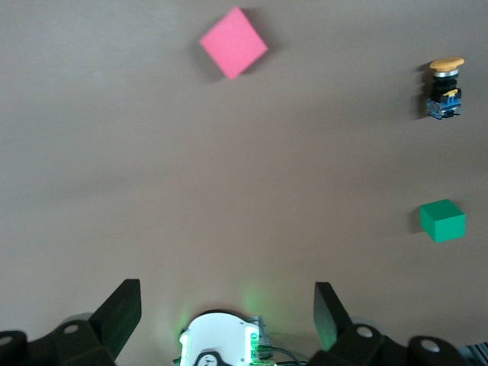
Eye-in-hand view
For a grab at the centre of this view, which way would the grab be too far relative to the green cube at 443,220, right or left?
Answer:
left
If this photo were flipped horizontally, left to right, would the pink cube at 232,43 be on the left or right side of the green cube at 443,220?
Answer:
right
